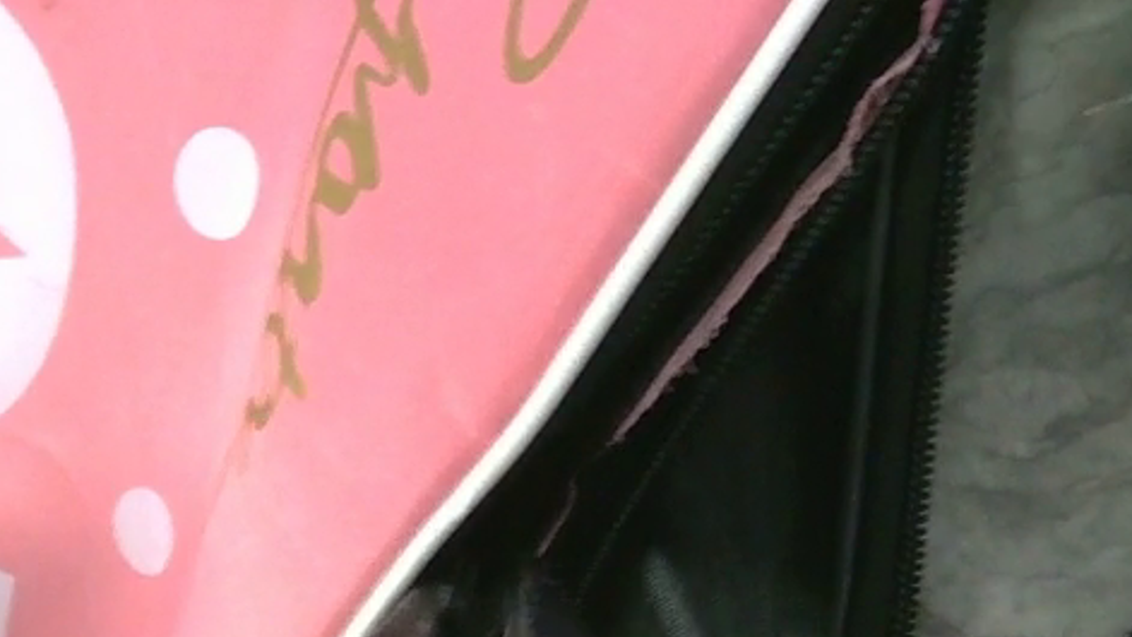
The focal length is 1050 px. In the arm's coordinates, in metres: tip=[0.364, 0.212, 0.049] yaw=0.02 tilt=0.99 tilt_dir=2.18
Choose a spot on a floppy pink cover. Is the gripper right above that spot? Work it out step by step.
Floppy pink cover: at (267, 126)
Going straight down, the gripper lands at: (597, 553)
Gap right in the picture: about -0.039 m
Gap up in the picture: about 0.067 m
Picture right, in the arm's axes = (cos(yaw), sin(yaw)) = (cos(0.02), sin(0.02)) = (1.000, 0.020)
Picture up, in the arm's axes = (-sin(yaw), cos(yaw)) = (-0.020, 1.000)
Move = gap right * picture right + gap up * picture up = -0.039 * (1.000, 0.020) + 0.067 * (-0.020, 1.000) = (-0.040, 0.066) m
Target = tip + move = (0.364, 0.212) + (-0.040, 0.066) = (0.324, 0.278) m
Distance to move = sqrt((-0.040)^2 + 0.066^2) = 0.077 m
Lined up (within 0.02 m)? 0.077 >= 0.02, so no
